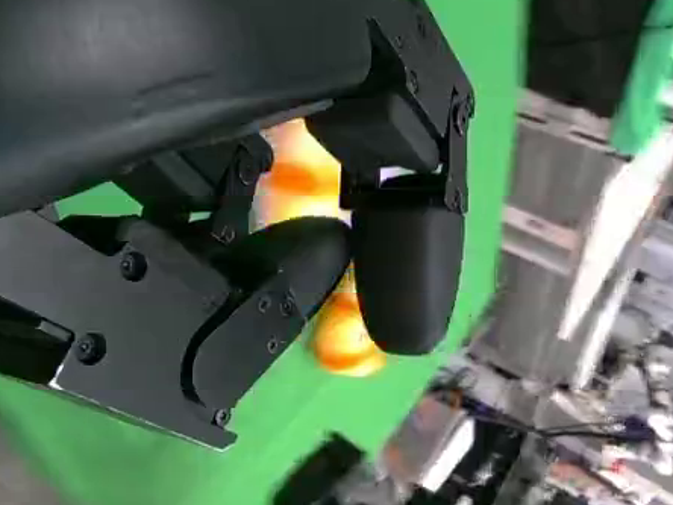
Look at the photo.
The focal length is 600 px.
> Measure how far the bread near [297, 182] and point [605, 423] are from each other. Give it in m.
2.70 metres
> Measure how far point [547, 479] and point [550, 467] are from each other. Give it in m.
0.08 metres
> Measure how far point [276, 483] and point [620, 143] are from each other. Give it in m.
0.92 metres
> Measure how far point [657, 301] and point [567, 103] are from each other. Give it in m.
4.66 metres
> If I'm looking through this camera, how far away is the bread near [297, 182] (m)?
0.41 metres
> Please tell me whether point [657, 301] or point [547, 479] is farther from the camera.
Point [657, 301]
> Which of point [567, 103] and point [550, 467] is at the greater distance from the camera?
Point [550, 467]
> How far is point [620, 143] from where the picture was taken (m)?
1.11 metres
